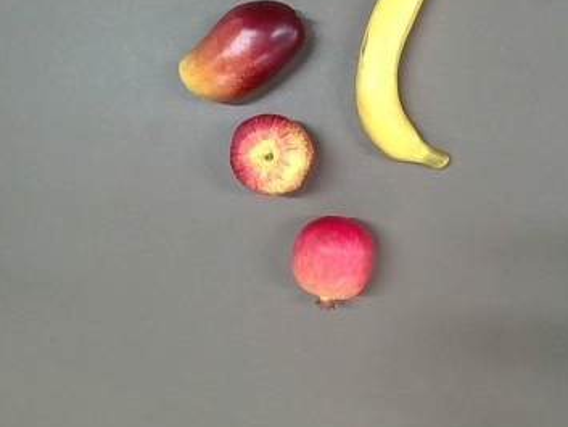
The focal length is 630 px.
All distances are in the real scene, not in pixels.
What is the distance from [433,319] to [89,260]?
36.2cm

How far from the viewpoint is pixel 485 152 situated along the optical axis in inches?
22.82

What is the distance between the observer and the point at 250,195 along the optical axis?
0.636 metres

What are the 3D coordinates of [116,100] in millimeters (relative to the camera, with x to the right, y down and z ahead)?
(-163, -111, 655)

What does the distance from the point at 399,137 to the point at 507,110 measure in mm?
108

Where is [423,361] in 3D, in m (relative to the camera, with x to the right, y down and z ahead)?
(0.142, 0.150, 0.615)

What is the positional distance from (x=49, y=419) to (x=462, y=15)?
606 millimetres

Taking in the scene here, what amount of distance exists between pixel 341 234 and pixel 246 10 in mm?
213

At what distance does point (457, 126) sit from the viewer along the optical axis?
1.913 feet

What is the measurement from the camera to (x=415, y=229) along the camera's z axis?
602mm

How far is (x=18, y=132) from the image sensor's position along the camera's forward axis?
26.82 inches

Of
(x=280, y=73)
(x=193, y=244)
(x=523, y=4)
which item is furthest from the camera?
(x=193, y=244)

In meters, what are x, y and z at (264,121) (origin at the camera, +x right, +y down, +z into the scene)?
(-0.015, -0.081, 0.566)

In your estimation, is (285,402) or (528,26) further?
(285,402)

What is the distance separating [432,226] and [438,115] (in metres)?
0.107

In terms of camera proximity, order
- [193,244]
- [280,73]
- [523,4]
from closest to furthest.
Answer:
[523,4]
[280,73]
[193,244]

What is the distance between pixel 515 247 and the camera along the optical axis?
58.2 centimetres

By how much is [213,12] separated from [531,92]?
0.312m

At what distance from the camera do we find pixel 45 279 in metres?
0.695

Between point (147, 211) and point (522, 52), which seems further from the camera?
point (147, 211)

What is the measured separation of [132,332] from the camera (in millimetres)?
681

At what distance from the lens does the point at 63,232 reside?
684 millimetres
